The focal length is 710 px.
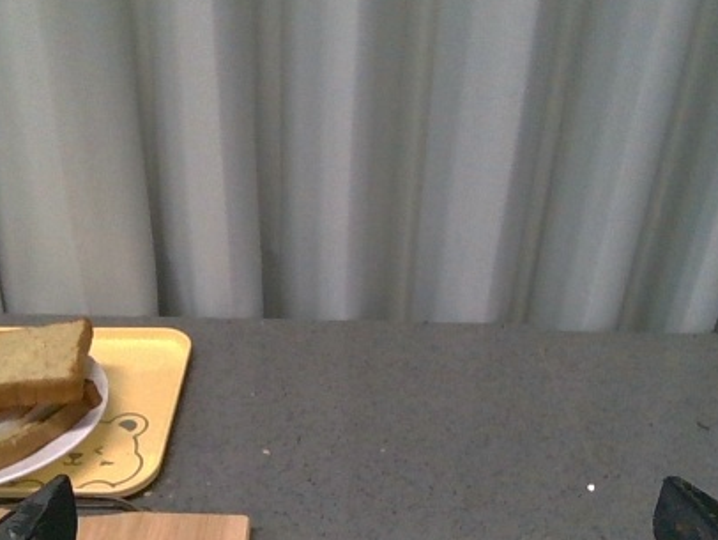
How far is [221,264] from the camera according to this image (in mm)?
698

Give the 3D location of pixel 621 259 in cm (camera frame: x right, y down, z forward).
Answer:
(25.8, -0.9, 72.6)

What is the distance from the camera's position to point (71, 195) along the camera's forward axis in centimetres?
64.4

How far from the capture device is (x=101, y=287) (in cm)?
69.6

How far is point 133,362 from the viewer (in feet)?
2.089

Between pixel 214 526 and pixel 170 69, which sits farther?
pixel 170 69

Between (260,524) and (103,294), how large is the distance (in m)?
0.342

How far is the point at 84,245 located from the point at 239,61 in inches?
9.04

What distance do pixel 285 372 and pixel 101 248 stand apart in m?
0.222

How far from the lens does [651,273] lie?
29.96 inches

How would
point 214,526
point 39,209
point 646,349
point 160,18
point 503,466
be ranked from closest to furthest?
point 214,526, point 503,466, point 160,18, point 39,209, point 646,349

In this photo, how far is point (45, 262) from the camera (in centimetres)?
68.8

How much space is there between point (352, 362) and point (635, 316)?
323mm

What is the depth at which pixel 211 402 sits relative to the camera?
587 mm

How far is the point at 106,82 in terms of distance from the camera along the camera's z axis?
2.023 feet

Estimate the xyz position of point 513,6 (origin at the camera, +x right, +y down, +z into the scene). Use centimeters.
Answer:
(12.7, -21.8, 62.2)

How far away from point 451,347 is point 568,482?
0.202m

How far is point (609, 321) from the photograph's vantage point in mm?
756

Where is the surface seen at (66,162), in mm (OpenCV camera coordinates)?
(-267, -99, 630)

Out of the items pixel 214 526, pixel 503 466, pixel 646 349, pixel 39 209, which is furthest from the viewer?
pixel 646 349

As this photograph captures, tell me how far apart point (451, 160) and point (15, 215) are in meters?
0.427

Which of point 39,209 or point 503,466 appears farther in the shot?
point 39,209
